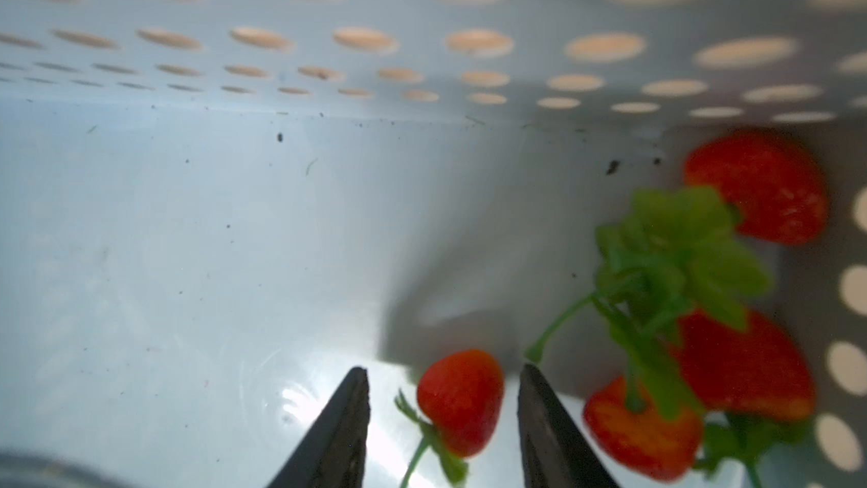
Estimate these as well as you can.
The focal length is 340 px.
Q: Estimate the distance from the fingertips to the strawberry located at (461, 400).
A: 0.009m.
